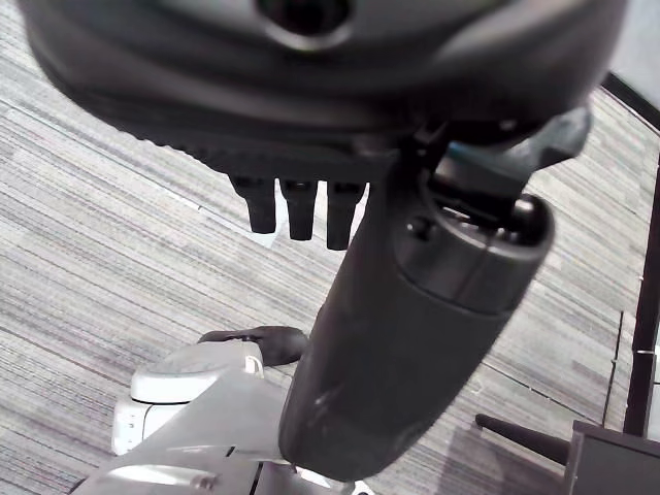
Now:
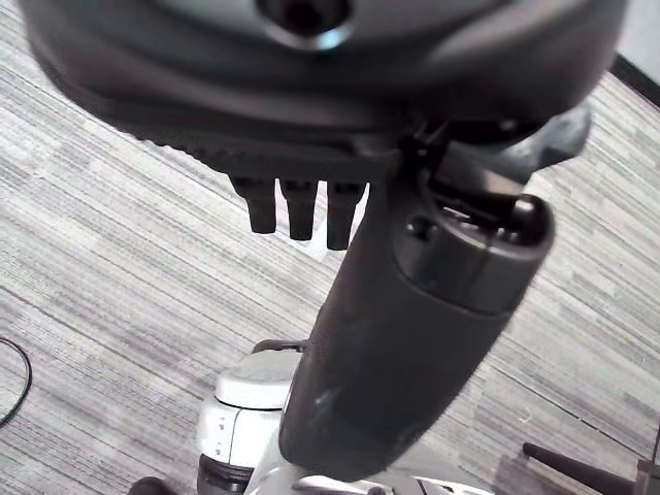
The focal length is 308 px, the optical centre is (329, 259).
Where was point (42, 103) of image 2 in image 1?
hidden
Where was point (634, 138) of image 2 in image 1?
out of view
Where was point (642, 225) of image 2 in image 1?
out of view
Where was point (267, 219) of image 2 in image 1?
on the gripper
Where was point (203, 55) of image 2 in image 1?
on the gripper
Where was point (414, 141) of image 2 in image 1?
on the gripper
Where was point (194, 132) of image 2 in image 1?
on the gripper
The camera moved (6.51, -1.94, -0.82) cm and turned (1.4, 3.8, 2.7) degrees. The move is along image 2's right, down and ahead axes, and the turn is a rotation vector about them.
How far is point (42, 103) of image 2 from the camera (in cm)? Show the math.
Same point in image 1: hidden, so can't triangulate
Estimated depth ≈ 97.8 cm
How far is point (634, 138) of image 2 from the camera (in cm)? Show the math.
Same point in image 1: out of view, so can't triangulate
Estimated depth ≈ 58.1 cm
